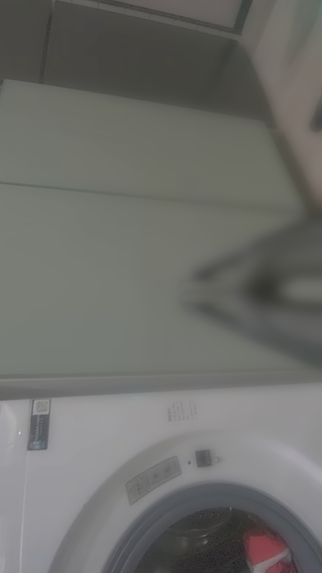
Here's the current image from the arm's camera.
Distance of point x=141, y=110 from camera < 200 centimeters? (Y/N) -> Y
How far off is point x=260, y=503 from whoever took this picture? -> 49.8 centimeters
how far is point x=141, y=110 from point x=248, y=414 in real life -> 86.7 centimeters
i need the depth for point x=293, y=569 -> 50.3 centimeters
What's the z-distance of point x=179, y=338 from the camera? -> 60.8 centimeters
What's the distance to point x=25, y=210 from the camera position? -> 69.4 centimeters
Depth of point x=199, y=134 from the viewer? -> 98.3 centimeters
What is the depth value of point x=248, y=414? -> 54.2 centimeters
